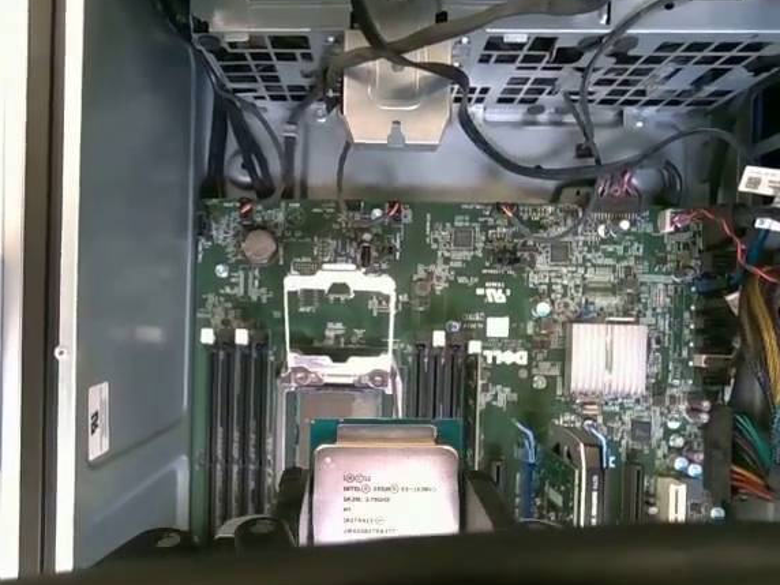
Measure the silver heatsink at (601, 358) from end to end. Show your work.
True span ≈ 4.6 cm
Endpoints: (566, 357), (646, 360)
Span in the image = √((646 - 566)² + (360 - 357)²) = 80 px
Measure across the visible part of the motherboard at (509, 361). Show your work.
True span ≈ 30.1 cm
Endpoints: (195, 365), (693, 360)
Span in the image = √((693 - 195)² + (365 - 360)²) = 498 px
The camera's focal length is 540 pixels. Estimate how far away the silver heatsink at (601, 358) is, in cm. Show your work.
Depth = focal length · true span / span in the image = 540 · 4.6 / 80 = 31.1 cm
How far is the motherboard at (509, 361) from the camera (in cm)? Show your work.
Depth = focal length · true span / span in the image = 540 · 30.1 / 498 = 32.6 cm
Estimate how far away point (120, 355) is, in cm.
23.9
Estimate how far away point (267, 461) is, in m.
0.329
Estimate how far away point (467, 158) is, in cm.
33.9
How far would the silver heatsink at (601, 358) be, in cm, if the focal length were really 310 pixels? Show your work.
Depth = focal length · true span / span in the image = 310 · 4.6 / 80 = 17.8 cm
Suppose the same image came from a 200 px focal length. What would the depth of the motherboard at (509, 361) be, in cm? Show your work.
Depth = focal length · true span / span in the image = 200 · 30.1 / 498 = 12.1 cm
